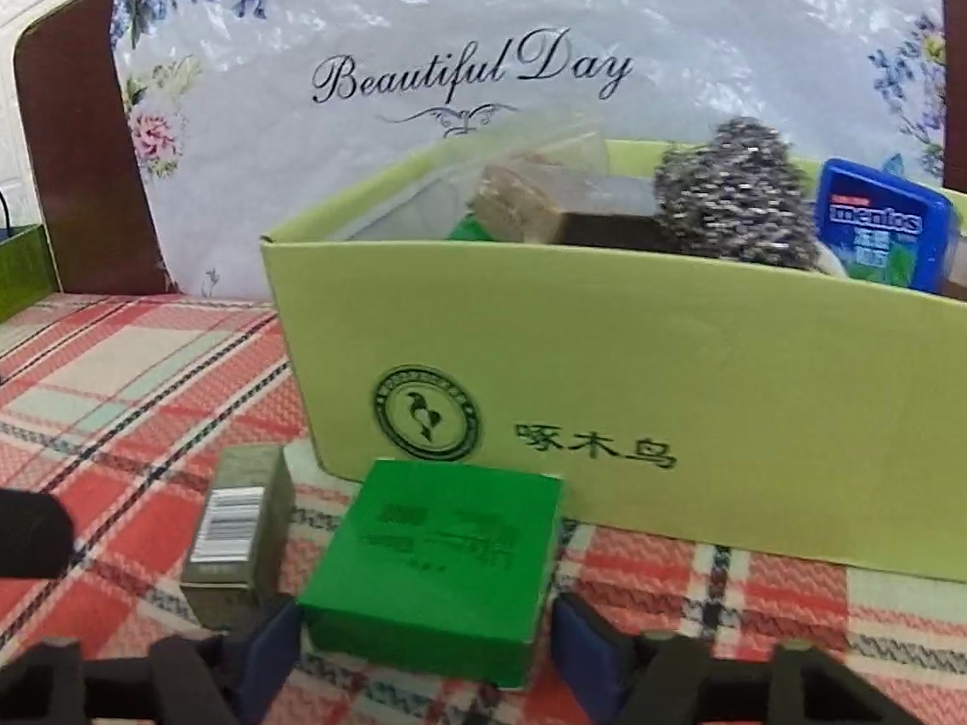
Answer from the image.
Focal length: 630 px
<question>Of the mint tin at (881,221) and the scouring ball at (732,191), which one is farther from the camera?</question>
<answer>the mint tin</answer>
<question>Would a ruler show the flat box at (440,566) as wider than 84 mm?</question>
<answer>nope</answer>
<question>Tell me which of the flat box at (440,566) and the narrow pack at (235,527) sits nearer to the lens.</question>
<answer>the flat box</answer>
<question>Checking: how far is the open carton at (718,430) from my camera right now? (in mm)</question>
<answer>~152 mm</answer>
